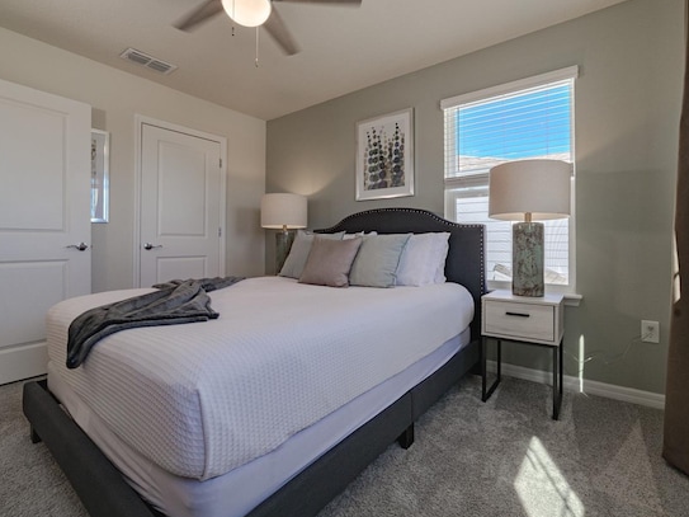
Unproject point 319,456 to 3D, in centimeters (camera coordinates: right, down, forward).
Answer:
(-9, 67, 119)

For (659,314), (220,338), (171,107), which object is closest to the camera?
(220,338)

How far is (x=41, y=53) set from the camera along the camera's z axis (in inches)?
107

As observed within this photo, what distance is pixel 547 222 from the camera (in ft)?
8.24

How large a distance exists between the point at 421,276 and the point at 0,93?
3147 millimetres

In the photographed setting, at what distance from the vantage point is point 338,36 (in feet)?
8.53

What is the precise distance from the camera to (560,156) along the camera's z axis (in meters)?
2.46

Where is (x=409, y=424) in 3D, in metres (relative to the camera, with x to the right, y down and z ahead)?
(0.30, 0.78, 1.65)

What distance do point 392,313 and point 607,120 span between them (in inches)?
76.9

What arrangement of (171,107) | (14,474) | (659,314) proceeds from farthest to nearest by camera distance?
(171,107) → (659,314) → (14,474)

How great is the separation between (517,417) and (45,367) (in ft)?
11.0

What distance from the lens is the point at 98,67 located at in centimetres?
302

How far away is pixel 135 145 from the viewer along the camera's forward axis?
128 inches

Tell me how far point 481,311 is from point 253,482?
6.08ft

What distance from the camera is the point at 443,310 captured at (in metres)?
2.05

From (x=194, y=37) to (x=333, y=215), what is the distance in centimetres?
190

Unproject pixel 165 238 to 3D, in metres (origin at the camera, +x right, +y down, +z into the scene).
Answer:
(-1.78, -0.20, 3.51)

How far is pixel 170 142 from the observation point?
3513mm

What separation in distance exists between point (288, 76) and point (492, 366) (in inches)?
120

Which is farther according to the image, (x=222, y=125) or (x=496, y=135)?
(x=222, y=125)

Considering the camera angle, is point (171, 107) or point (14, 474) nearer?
point (14, 474)

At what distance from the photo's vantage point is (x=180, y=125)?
11.8 ft

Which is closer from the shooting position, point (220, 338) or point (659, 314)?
point (220, 338)
